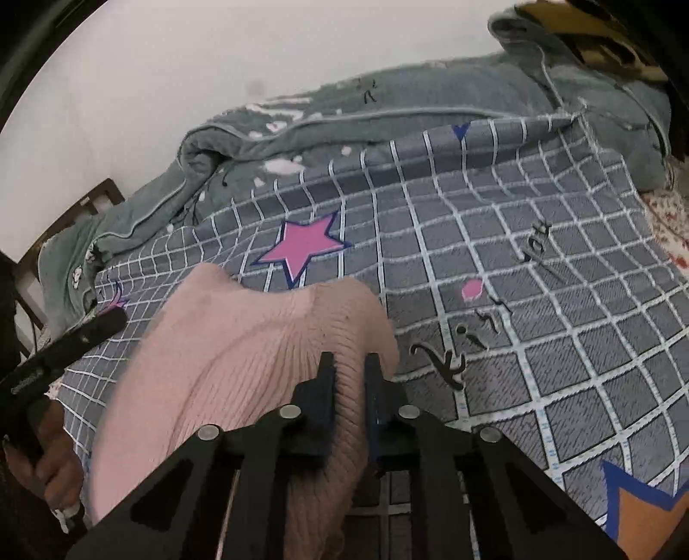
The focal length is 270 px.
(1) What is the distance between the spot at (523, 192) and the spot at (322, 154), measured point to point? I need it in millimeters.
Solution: Around 275 millimeters, point to point.
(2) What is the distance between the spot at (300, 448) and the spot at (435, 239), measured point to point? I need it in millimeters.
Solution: Around 214 millimeters, point to point.
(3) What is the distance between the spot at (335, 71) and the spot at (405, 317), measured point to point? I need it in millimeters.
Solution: Around 696 millimeters, point to point.
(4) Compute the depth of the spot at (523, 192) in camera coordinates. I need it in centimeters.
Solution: Around 25.3 centimeters.
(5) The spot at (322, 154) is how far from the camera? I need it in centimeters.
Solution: Approximately 34.2 centimeters.
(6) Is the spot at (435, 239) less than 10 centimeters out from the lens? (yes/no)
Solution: No
